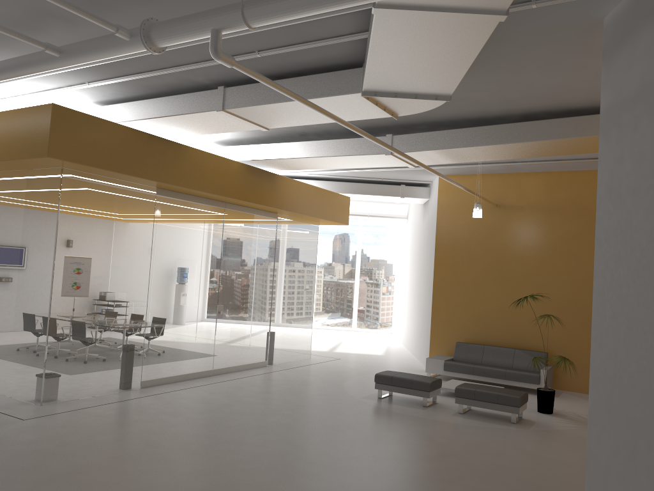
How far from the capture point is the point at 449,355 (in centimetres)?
1274

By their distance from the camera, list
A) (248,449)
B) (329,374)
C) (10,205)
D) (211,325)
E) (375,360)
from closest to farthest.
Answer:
(248,449)
(10,205)
(211,325)
(329,374)
(375,360)

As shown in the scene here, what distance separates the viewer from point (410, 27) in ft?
15.4

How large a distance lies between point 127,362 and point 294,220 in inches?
204

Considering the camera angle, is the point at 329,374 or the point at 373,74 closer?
the point at 373,74

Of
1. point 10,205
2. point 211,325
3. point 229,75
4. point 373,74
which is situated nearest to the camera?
point 373,74

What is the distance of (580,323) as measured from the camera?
1141 centimetres

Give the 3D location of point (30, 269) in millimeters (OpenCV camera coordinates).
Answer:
(-4209, 341, 8054)

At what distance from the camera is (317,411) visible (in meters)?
8.42

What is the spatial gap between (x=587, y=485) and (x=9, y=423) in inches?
251

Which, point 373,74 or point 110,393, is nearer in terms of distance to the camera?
point 373,74

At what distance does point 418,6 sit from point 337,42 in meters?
1.77

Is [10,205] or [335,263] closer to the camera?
[10,205]

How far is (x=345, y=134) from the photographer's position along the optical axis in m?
9.93

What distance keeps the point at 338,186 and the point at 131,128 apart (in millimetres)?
6862

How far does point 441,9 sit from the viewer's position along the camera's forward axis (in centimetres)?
433

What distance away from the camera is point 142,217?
9.12 m

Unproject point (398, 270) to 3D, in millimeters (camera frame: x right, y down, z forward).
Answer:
(2559, 906, 20351)

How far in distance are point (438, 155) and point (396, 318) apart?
11.8 meters

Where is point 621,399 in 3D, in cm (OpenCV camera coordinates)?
(229, 120, 441)

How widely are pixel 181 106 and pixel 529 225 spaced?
25.4ft

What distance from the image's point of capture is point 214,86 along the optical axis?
25.5ft

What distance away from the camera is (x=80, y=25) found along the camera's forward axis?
19.8ft
